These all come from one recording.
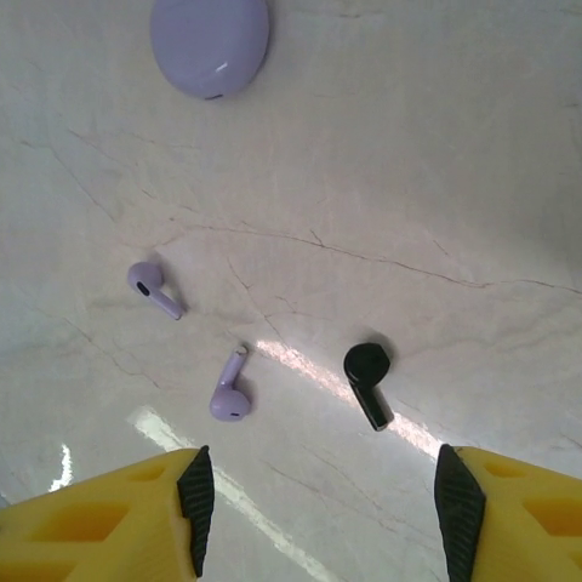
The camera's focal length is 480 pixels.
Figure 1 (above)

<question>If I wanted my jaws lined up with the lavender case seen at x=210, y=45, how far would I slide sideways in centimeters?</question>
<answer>left by 4.0</answer>
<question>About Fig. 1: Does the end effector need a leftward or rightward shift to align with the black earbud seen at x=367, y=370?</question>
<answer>right</answer>
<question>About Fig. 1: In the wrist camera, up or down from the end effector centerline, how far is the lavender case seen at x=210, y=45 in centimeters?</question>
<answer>up by 7.7</answer>
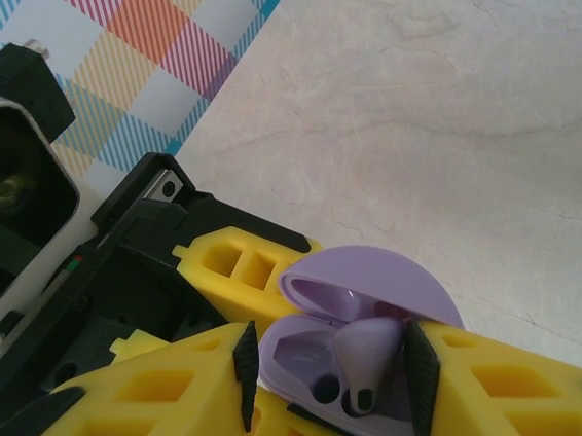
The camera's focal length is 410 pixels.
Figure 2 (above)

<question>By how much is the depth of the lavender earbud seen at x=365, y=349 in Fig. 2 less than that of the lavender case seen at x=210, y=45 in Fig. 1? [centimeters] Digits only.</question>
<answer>7.9</answer>
